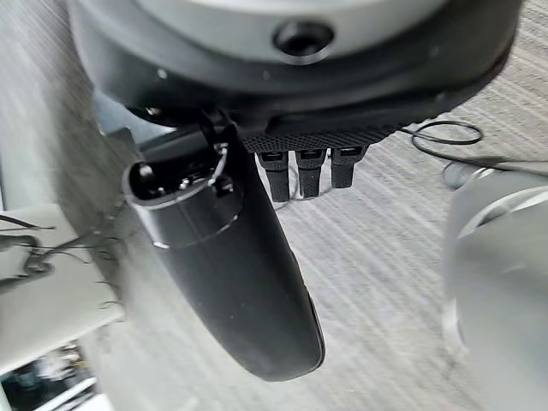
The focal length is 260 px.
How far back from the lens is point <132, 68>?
5.3 centimeters
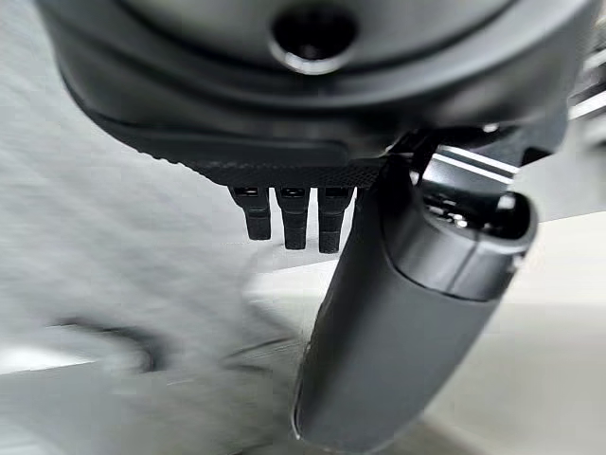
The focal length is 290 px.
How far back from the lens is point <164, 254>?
56.6 centimeters
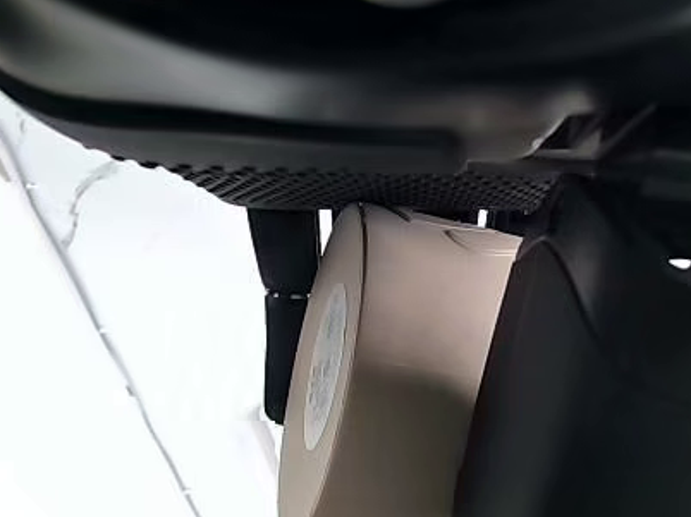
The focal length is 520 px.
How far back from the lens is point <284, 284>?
13.9 centimeters
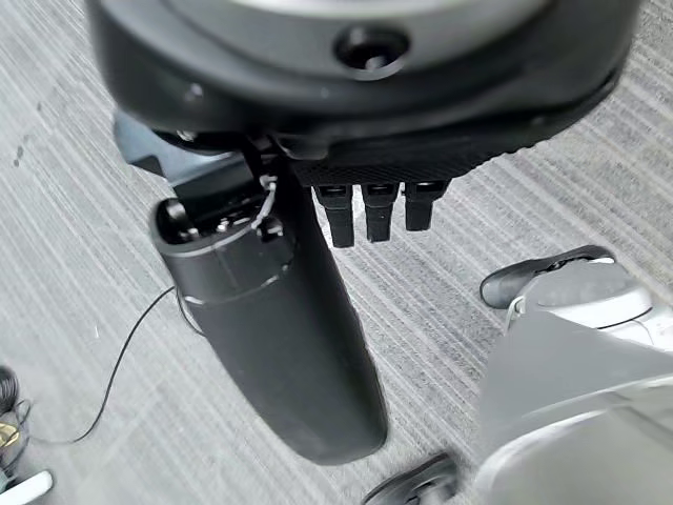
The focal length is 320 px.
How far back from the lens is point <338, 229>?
15.0 centimeters
